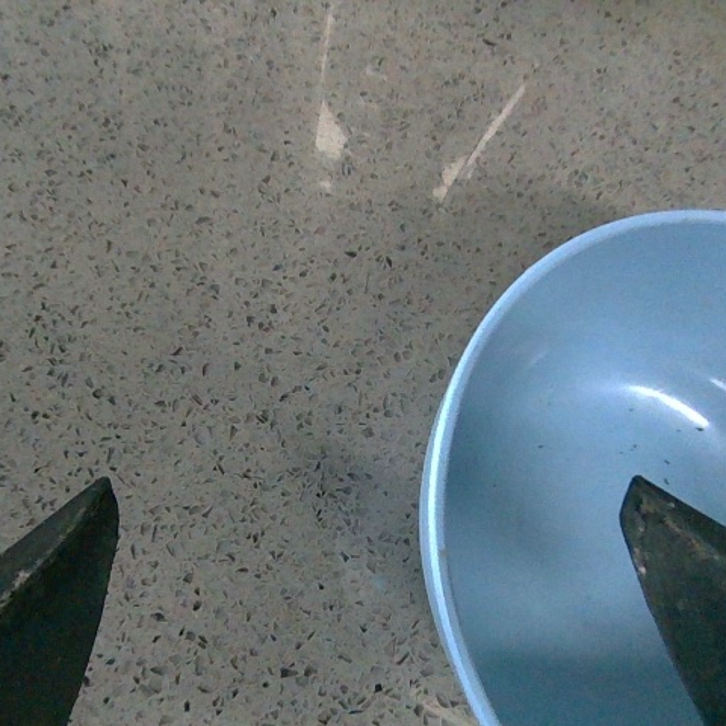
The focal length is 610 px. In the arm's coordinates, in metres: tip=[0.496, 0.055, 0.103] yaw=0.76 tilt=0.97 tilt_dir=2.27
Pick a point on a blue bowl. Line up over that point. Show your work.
Blue bowl: at (634, 356)
Spot straight below the gripper: (315, 551)
Error right in the image ~ 0.091 m
Error up in the image ~ 0.056 m
Image right, in the arm's axes = (cos(yaw), sin(yaw)) = (cos(0.76), sin(0.76)) = (0.725, 0.689)
Image up, in the arm's axes = (-sin(yaw), cos(yaw)) = (-0.689, 0.725)
Move = error right * image right + error up * image up = 0.091 * (0.725, 0.689) + 0.056 * (-0.689, 0.725) = (0.027, 0.103) m
New position = tip + move = (0.496, 0.055) + (0.027, 0.103) = (0.523, 0.158) m
Length of the move = sqrt(0.027**2 + 0.103**2) = 0.106 m
Already lined up (within 0.02 m)? 0.106 >= 0.02, so no
